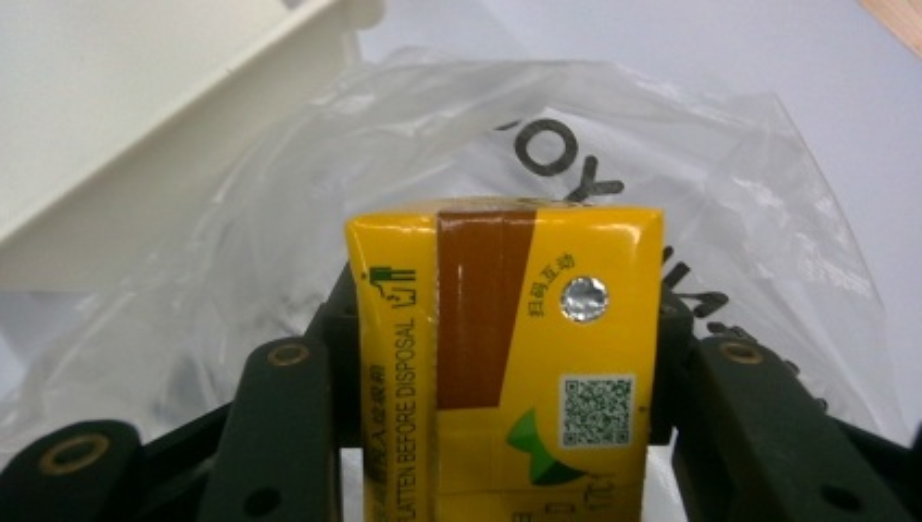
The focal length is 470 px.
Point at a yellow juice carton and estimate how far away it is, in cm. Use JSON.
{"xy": [507, 286], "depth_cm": 6.9}
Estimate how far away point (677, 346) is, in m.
0.079
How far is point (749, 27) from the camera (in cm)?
23.2
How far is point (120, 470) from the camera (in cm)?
5.5
